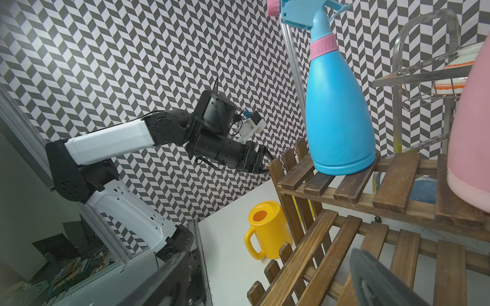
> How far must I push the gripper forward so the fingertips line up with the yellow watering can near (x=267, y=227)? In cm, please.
25.1 cm
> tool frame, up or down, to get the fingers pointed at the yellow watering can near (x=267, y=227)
down
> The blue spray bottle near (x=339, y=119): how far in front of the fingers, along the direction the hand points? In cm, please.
12.6 cm
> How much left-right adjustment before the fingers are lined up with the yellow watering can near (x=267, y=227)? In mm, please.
28 mm to the right
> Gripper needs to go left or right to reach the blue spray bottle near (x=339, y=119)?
right
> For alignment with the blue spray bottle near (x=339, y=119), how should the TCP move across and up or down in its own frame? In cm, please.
8.7 cm to the right, then 4.0 cm up
